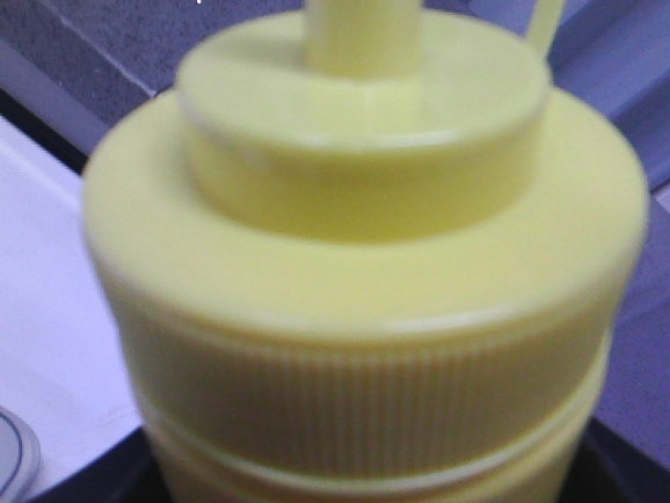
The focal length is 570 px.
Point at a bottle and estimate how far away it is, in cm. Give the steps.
Pixel: (364, 238)
Edges: (100, 278), (626, 278)
Apparent size = 626 - 100 = 526 px
Actual size ~ 5.3 cm
Depth = focal length * actual size / apparent size = 570 * 5.3 / 526 = 5.7 cm
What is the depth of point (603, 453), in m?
0.072
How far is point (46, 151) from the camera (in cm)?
37.2
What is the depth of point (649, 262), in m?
0.709
